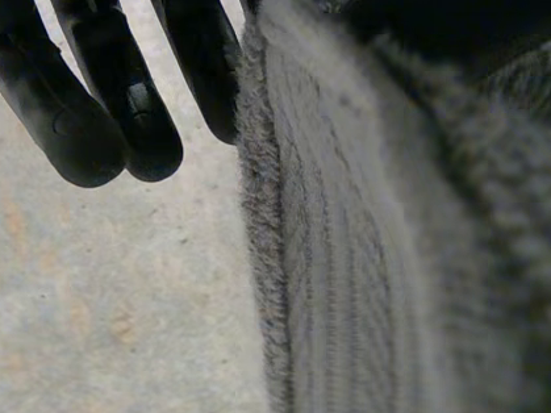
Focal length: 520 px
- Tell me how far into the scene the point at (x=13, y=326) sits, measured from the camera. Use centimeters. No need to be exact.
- 66 cm
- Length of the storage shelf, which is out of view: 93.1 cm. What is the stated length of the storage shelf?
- 93.1 cm.
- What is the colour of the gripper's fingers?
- The gripper's fingers are black.
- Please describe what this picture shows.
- The picture shows a close-up of grey, fuzzy, ribbed fabric beside black robotic fingers, with a pale, mottled surface behind them.
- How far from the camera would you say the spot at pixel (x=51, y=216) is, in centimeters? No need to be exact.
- 69 cm
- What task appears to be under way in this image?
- The robot appears to be handling a piece of fabric.
